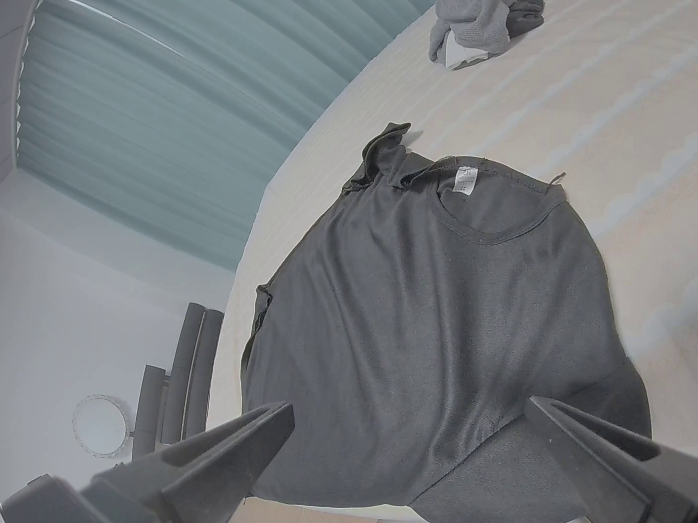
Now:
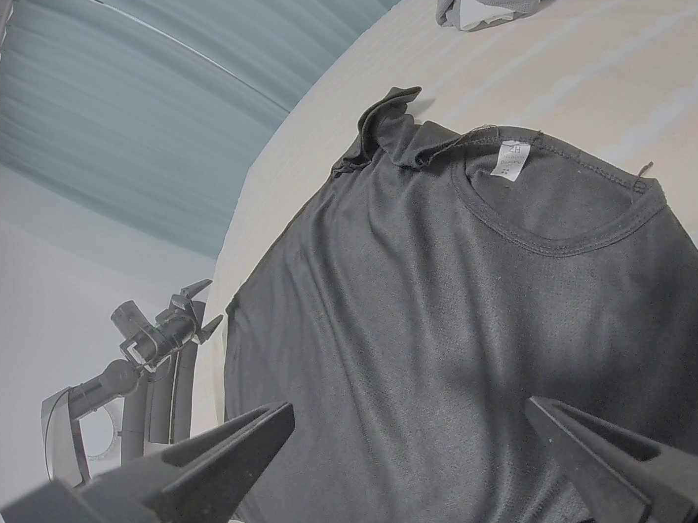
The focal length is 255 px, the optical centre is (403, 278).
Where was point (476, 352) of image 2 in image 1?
[436, 313]
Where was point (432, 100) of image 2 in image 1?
[421, 132]
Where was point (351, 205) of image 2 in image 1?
[357, 217]
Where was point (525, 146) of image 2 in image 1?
[474, 170]
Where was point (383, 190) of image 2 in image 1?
[381, 204]
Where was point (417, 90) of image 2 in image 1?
[408, 125]
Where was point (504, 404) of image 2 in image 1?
[452, 345]
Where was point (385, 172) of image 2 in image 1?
[383, 191]
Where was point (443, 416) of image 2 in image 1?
[413, 359]
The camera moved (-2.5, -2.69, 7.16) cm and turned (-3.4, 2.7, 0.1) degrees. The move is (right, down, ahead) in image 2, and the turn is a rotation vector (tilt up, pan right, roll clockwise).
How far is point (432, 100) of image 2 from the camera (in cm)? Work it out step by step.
Same point in image 1: (421, 132)
Lens distortion: too large to triangulate
Depth by eye: about 26.5 cm
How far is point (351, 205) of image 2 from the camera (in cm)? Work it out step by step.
Same point in image 1: (357, 217)
Lens distortion: small
With the camera's turn undone = (357, 217) rotated by (3.4, -2.7, -0.1) degrees = (343, 200)
Parallax in x = 343 - 351 = -8 px, too small to triangulate
Depth by eye: about 28.7 cm
